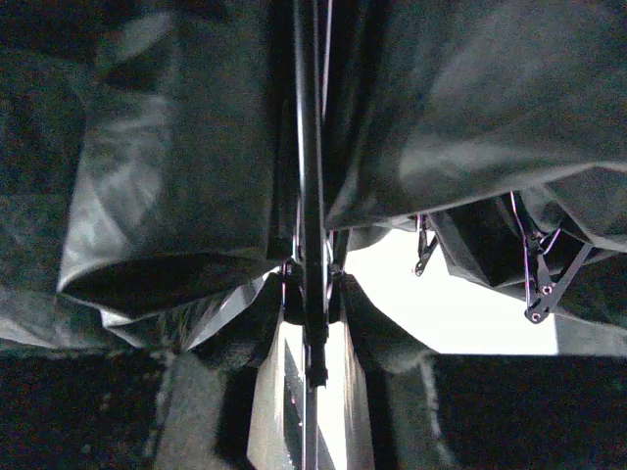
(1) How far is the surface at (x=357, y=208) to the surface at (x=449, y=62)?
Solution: 4.5 cm.
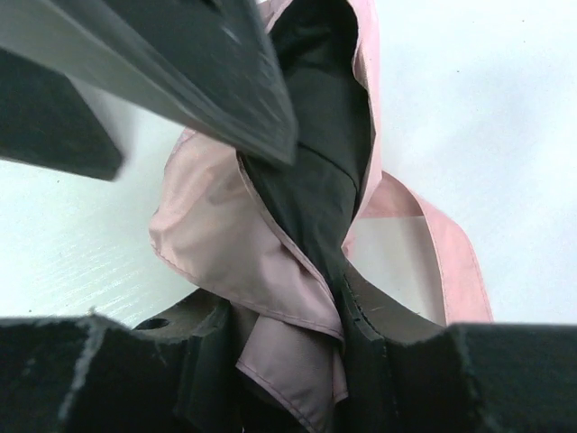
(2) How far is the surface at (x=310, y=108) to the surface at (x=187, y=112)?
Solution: 5.0 cm.
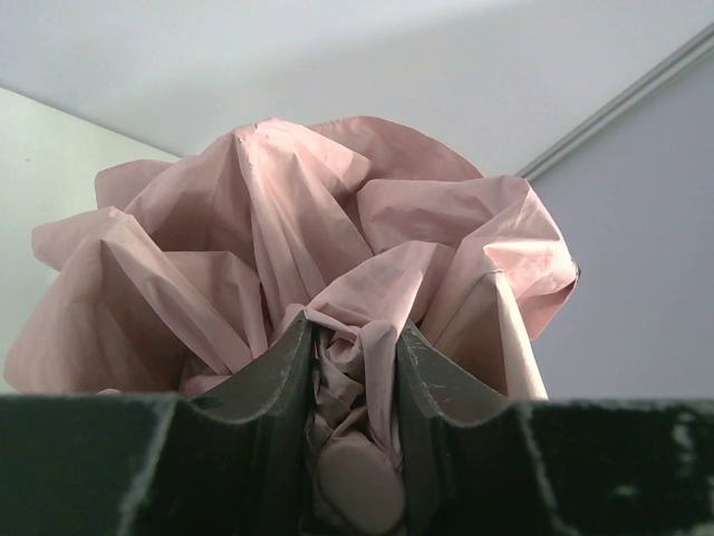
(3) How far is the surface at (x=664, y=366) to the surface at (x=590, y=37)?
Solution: 54.1 cm.
